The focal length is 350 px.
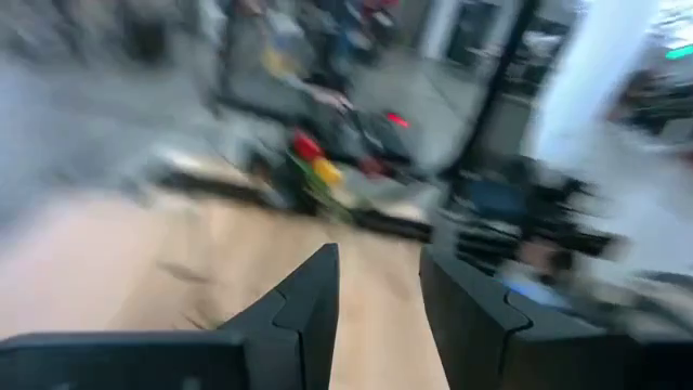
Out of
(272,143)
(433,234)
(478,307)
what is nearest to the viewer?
(478,307)

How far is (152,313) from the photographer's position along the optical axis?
55.1 centimetres

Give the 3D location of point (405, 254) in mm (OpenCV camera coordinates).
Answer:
(128, 127, 800)

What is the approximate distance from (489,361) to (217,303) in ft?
1.967

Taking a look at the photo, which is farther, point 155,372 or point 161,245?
point 161,245

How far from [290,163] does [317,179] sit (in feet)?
0.192

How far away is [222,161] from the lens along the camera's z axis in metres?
0.878

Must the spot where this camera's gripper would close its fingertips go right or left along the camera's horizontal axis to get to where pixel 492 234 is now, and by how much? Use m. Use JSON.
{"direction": "right", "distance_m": 0.364}

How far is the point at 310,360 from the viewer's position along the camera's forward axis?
0.063m

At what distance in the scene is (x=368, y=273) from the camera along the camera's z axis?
72.9 centimetres

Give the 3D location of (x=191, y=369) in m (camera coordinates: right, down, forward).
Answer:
(-0.016, 0.018, 0.036)

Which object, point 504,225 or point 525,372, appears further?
point 504,225

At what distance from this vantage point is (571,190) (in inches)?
34.11

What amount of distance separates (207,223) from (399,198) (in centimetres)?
48.1

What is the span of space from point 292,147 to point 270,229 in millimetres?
219

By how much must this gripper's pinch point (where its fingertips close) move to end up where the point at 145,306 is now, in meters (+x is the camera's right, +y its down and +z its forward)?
(-0.338, 0.154, 0.450)

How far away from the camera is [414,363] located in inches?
22.42

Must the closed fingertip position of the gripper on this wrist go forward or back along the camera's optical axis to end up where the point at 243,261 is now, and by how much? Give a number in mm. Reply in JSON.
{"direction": "forward", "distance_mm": 574}

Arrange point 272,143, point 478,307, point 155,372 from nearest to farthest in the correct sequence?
1. point 155,372
2. point 478,307
3. point 272,143

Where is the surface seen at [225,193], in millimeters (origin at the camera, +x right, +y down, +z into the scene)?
(-294, -12, 835)

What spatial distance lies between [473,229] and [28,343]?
0.963 meters

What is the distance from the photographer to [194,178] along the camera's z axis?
2.677 ft

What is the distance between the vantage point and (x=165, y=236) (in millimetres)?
694

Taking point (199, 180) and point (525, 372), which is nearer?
point (525, 372)

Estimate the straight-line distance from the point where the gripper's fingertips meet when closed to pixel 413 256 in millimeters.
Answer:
714

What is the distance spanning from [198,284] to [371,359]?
0.326 meters

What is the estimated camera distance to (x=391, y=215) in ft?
2.874
